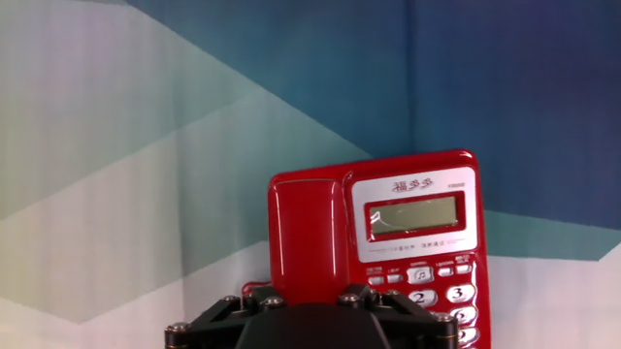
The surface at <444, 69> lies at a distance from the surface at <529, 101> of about 0.081m.
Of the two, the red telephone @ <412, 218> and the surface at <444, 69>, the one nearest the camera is the red telephone @ <412, 218>.
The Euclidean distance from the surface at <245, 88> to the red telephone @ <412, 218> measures 0.187m.
